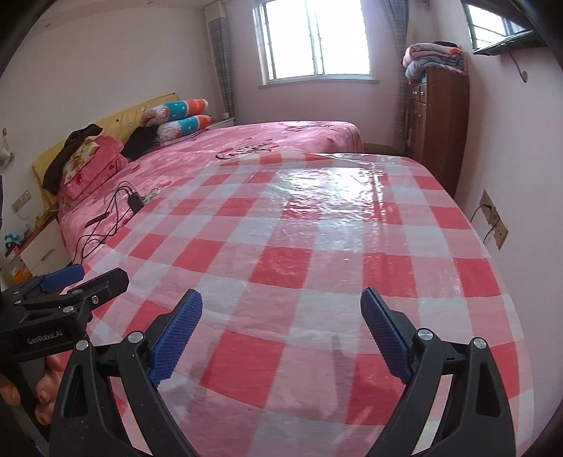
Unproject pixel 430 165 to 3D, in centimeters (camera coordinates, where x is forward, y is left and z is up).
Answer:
(116.2, -98.4, 45.8)

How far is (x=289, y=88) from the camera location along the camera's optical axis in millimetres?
2264

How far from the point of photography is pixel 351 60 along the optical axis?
5.968 feet

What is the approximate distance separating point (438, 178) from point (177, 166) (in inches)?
64.36

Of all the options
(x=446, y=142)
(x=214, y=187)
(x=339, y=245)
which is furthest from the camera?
(x=446, y=142)

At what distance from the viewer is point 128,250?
0.286 meters

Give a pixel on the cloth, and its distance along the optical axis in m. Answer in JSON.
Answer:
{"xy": [317, 267], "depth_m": 0.216}

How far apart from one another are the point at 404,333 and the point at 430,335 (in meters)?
0.012

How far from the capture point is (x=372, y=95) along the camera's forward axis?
190.7 centimetres

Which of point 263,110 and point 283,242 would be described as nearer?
point 283,242

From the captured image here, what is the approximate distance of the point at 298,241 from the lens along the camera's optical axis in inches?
9.95

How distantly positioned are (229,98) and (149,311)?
3.142 meters

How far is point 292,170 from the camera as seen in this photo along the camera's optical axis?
0.429 meters

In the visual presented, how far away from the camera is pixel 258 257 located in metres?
0.240

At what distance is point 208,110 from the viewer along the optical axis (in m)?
2.556

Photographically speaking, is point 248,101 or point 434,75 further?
point 248,101

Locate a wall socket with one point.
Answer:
(492, 218)

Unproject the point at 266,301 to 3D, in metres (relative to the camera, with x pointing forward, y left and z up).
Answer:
(0.190, 0.015, -0.062)

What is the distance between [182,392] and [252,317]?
0.091 meters
